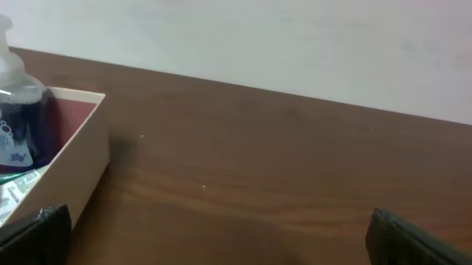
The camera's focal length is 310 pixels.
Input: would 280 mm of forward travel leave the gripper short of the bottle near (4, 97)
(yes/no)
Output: No.
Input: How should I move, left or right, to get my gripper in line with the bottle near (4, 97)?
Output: left
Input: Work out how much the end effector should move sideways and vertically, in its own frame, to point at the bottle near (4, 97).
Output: 190 mm to the left, then 25 mm down.
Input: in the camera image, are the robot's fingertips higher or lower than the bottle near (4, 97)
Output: Lower.
